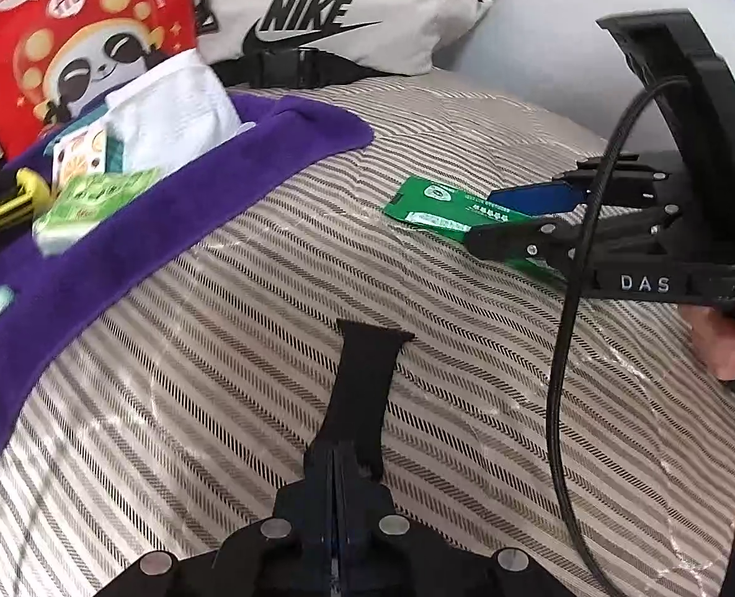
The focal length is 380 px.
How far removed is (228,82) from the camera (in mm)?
350

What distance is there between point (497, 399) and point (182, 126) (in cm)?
23.0

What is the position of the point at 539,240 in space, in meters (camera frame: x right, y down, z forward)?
(0.079, -0.028, 0.161)

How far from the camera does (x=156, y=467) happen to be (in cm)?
11.3

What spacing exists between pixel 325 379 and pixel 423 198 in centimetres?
12.5

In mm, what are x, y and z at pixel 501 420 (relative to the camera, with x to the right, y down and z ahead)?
(54, 46, 138)

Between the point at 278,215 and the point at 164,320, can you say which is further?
the point at 278,215

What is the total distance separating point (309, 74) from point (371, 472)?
0.36 m

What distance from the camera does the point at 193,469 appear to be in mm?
115

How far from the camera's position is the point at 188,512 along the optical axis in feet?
0.34

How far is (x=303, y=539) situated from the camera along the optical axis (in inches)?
2.64

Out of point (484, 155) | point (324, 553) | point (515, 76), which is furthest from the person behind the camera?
point (515, 76)

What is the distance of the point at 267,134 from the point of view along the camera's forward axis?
0.665 ft

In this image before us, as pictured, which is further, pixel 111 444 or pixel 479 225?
pixel 479 225

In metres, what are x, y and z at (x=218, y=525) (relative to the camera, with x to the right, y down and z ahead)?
(-0.049, 0.075, 0.104)

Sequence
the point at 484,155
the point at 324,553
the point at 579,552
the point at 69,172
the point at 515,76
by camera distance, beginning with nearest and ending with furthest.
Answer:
1. the point at 324,553
2. the point at 579,552
3. the point at 69,172
4. the point at 484,155
5. the point at 515,76

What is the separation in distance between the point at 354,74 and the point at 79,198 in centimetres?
30.8

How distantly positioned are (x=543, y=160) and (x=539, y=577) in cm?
31.1

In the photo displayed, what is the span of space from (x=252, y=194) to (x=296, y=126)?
0.181 feet

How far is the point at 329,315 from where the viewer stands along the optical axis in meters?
0.16

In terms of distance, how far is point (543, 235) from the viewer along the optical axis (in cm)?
15.8

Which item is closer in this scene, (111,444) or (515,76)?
(111,444)

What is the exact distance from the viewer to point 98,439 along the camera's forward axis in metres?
0.12
